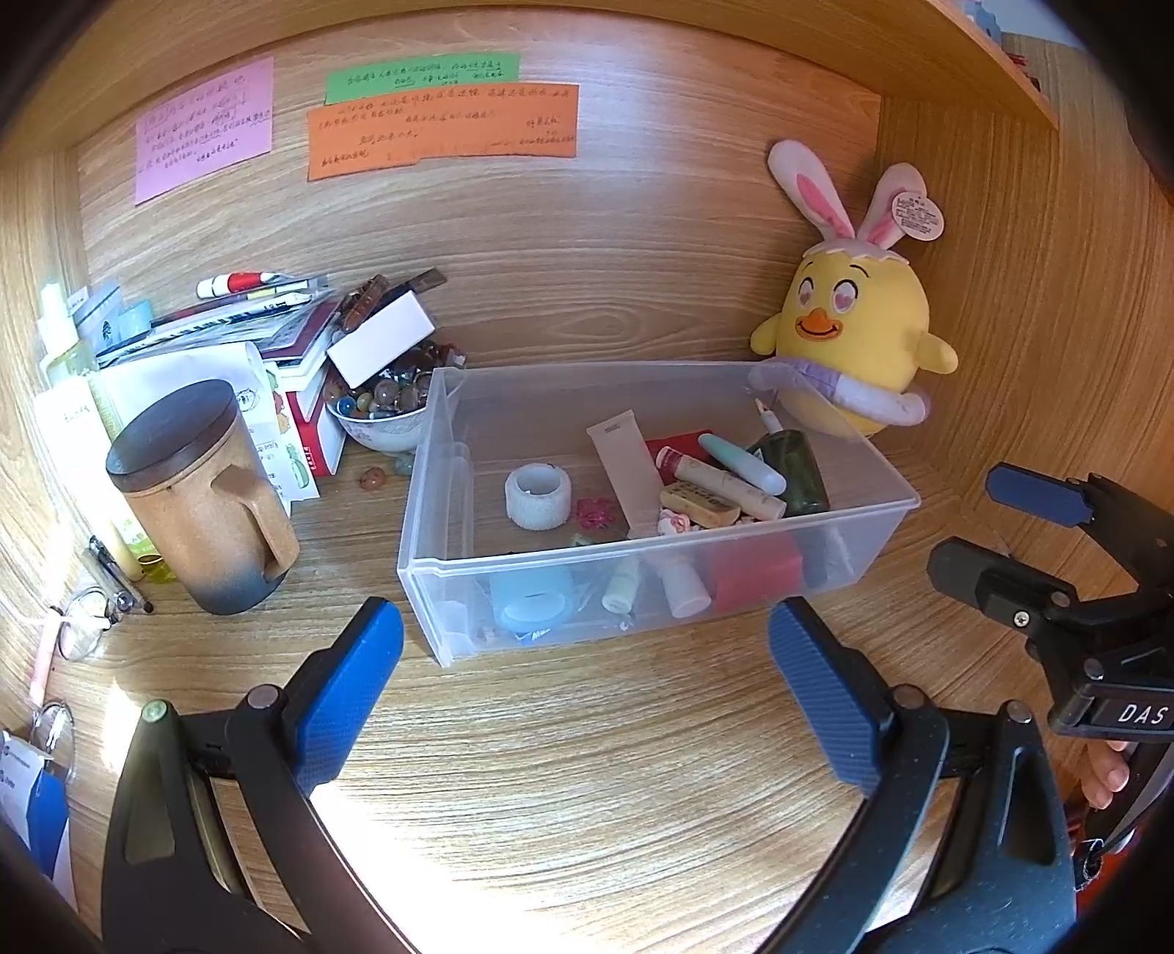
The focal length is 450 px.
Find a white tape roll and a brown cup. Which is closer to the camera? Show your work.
White tape roll: pixel (536, 488), depth ≈ 27.7 cm
Brown cup: pixel (213, 514), depth ≈ 16.6 cm
Compare the depths: 16.6 < 27.7
Closer to the camera: brown cup
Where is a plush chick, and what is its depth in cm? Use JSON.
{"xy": [853, 319], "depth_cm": 29.8}
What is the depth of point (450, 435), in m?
0.292
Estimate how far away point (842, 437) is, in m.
0.261
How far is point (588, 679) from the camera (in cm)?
20.2
